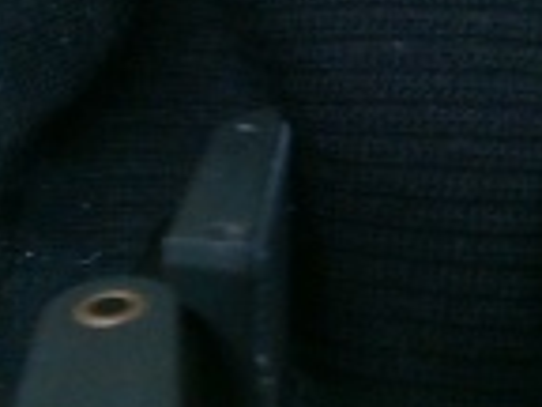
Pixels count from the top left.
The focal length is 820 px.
Need to know the nearer one: the spot at pixel <88, 250> or the spot at pixel <532, 299>. Tell me briefly.
Closer: the spot at pixel <532, 299>
What's the distance to the spot at pixel <351, 401> from the camera position in inches? Roughly is fine. Tell me briefly.
Roughly 3 inches from the viewpoint.
How far would I have to move to get from the spot at pixel <20, 111> to the spot at pixel <351, 401> in a straight line in inches? Roughly is fine. Answer in a sentence.
I'd say 2 inches.
How far is the spot at pixel <20, 111> from where the picture was taken in inches? Roughly is fine. Tell me briefly.
About 4 inches from the camera.
